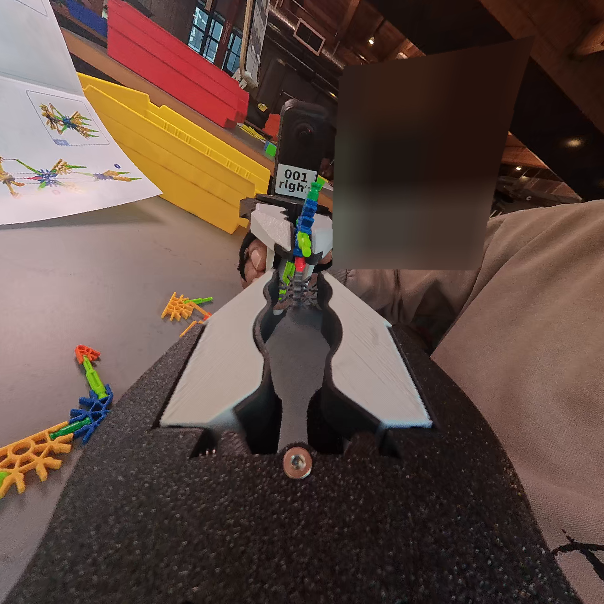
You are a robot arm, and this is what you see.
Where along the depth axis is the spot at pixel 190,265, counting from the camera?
329 mm
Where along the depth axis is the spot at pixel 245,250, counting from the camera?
219 mm
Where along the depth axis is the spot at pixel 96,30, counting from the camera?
2019 mm
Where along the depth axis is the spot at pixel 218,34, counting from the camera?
4246 mm
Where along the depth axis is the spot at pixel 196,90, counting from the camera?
593 mm
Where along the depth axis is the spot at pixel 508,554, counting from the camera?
41 mm
